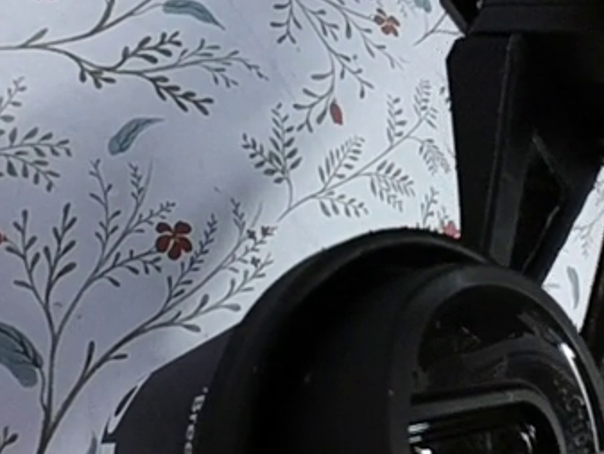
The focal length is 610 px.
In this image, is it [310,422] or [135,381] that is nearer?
[310,422]

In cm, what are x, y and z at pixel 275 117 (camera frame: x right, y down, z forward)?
(-1.1, -4.4, 24.4)

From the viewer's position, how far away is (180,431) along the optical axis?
0.10 m

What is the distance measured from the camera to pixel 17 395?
0.513 feet

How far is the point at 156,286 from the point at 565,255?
25.9cm

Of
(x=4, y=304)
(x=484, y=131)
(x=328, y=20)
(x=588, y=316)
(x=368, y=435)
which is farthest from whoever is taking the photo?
(x=328, y=20)

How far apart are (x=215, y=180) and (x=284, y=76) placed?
2.51 inches

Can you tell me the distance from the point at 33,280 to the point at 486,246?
127 mm

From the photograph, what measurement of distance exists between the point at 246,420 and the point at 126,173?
13.8cm

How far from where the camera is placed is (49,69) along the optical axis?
0.19 meters

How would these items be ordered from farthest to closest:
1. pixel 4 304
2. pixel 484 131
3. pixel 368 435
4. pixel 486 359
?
pixel 4 304 > pixel 484 131 > pixel 486 359 > pixel 368 435

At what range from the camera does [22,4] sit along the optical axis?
0.19 m

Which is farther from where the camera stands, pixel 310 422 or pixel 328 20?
pixel 328 20

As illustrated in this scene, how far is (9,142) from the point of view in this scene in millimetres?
176

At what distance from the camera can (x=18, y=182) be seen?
0.17 meters

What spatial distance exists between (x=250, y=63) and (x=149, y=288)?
0.345ft

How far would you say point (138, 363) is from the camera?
182mm

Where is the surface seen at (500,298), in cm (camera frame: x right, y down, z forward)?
(3.3, 1.2, 9.9)

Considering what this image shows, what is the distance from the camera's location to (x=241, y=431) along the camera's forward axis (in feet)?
0.25

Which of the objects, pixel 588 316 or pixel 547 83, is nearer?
pixel 588 316

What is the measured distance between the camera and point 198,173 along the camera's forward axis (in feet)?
0.71

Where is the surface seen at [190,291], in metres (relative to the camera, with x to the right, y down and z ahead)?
(-0.037, 0.021, 0.200)
